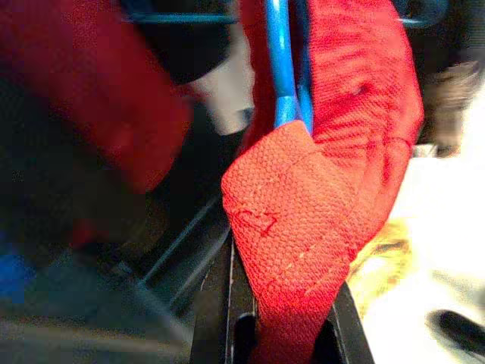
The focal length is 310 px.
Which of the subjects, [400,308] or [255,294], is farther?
[400,308]

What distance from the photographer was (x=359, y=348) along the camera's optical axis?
0.061 meters

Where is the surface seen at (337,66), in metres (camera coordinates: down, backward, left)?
(-0.036, -0.095, -0.029)

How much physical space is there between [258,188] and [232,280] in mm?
21

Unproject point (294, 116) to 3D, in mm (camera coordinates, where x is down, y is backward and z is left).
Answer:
(-17, -82, -14)

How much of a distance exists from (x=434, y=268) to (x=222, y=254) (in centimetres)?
96.3

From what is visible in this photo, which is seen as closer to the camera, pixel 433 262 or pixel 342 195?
pixel 342 195

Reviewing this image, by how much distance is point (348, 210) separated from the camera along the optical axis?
68 mm

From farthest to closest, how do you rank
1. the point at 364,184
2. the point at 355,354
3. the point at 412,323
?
the point at 412,323, the point at 364,184, the point at 355,354

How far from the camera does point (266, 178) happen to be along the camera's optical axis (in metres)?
0.069

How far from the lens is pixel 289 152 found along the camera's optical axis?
0.071m

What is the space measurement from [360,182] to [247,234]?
0.037m

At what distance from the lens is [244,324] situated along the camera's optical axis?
65 mm

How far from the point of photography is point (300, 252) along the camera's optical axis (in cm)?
6.4

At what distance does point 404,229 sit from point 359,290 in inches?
9.03

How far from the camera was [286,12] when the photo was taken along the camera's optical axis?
0.266ft

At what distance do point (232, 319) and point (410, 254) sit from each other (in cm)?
94.3

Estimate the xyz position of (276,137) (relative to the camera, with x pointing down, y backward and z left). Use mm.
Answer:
(-10, -72, -8)

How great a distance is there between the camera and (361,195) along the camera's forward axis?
7.9 centimetres

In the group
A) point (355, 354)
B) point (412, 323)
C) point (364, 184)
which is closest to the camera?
point (355, 354)

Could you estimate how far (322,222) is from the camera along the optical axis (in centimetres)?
6.5

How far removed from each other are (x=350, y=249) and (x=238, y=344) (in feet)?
0.103

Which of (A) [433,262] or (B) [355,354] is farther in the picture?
(A) [433,262]
